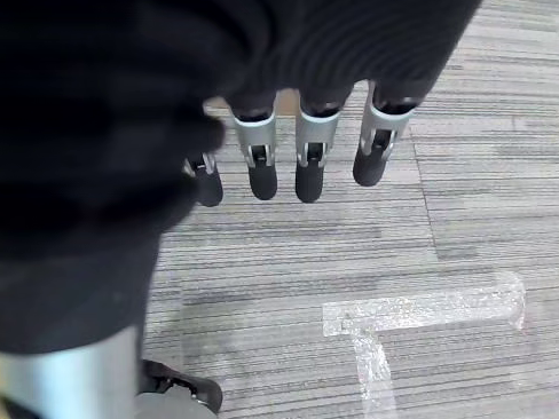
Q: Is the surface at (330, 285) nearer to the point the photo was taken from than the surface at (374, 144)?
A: No.
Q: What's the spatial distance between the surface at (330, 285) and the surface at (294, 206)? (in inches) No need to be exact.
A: 6
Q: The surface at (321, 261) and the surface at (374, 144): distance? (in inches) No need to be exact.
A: 18
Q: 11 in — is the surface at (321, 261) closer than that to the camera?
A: No.
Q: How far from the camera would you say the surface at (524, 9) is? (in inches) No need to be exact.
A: 37
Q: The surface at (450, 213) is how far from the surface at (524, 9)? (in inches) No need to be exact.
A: 24
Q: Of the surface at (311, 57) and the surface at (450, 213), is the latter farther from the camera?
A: Yes.
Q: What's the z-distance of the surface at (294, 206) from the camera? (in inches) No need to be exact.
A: 25
